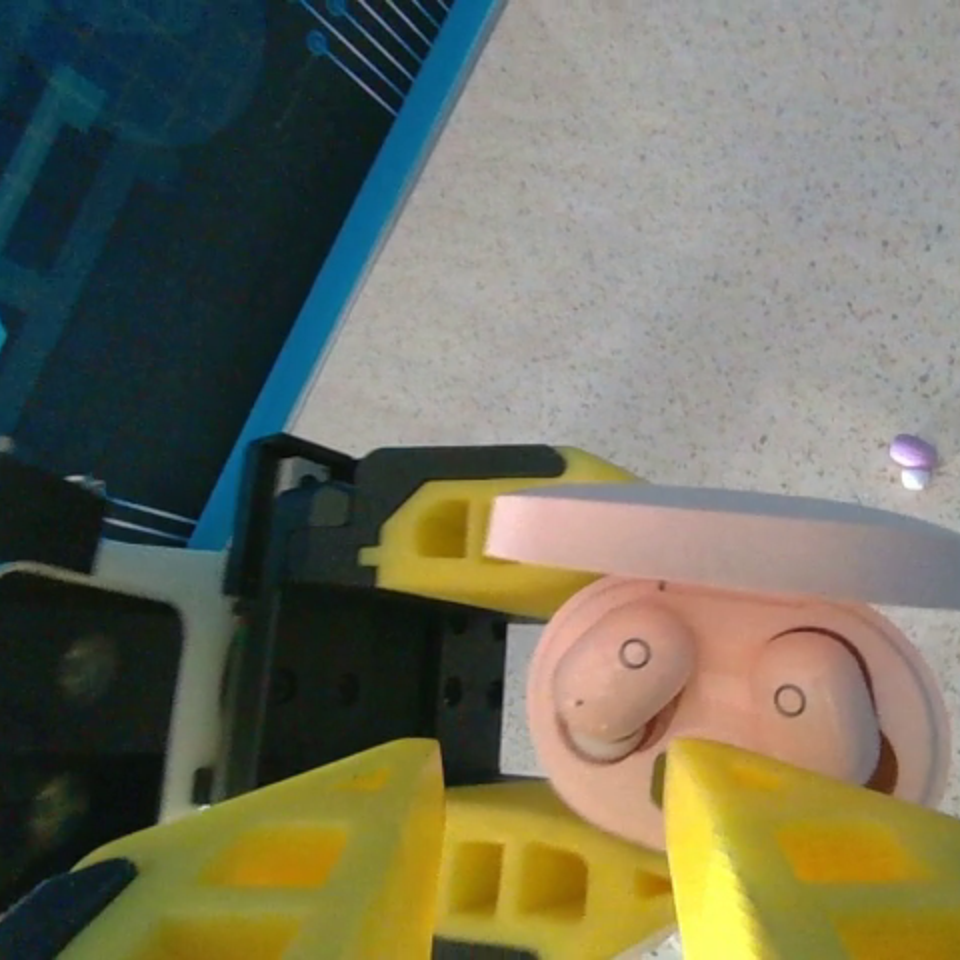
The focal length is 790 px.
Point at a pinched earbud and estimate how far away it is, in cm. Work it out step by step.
Pixel: (629, 665)
Edges: (574, 642), (661, 709)
Size in pixels = √((661 - 574)² + (709 - 642)²) = 110 px
Physical size ≈ 1.5 cm
Distance from the camera = focal length × physical size / size in pixels = 790 × 1.5 / 110 = 10.8 cm
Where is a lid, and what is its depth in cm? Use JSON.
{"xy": [687, 535], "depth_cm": 8.5}
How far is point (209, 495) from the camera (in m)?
0.740
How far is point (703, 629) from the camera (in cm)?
10.8
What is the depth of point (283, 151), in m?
0.677
